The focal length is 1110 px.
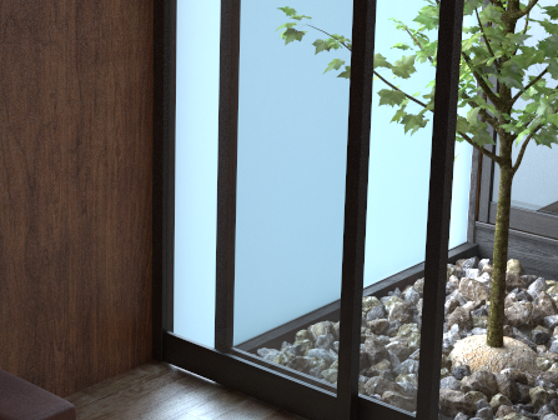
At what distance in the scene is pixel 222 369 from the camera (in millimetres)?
3382

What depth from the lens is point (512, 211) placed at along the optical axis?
5.00m

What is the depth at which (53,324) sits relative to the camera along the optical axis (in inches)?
126

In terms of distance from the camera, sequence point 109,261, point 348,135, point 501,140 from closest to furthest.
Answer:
1. point 348,135
2. point 109,261
3. point 501,140

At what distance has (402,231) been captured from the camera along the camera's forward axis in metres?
2.92

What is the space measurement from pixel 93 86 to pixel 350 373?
3.52 feet

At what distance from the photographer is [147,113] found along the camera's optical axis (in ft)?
10.9

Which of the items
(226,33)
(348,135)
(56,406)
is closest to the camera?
(56,406)

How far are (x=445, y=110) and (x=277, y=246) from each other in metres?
0.68

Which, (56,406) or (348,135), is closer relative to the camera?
(56,406)

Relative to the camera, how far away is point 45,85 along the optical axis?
9.84 feet

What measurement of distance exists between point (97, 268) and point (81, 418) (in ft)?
1.41

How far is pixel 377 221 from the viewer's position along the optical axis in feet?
9.74

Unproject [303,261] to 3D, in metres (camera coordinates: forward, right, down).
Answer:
(3.10, 0.07, 0.14)

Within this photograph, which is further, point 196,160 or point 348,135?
point 196,160

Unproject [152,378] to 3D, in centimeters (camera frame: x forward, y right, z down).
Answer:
(345, -39, 51)

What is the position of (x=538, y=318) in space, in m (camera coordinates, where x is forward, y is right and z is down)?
(4.33, 1.00, 0.41)

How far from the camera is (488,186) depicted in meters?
5.04

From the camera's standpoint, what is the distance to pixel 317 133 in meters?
2.97

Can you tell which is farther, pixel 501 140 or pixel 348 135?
pixel 501 140

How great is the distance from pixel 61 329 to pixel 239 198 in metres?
0.64

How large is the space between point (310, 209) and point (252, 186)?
210 mm

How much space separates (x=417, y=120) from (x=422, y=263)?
38cm
